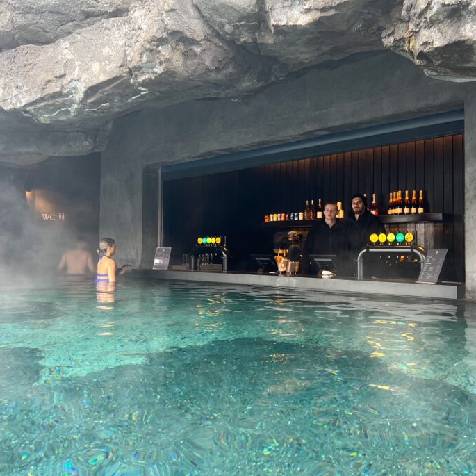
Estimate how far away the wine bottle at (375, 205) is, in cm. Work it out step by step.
Edges: (375, 193), (375, 215)
True size ≈ 34.5 cm
Apparent size = 215 − 193 = 22 px
Focal length ≈ 520 px
Depth = focal length × true size ÷ apparent size = 520 × 34.5 ÷ 22 = 815.5 cm
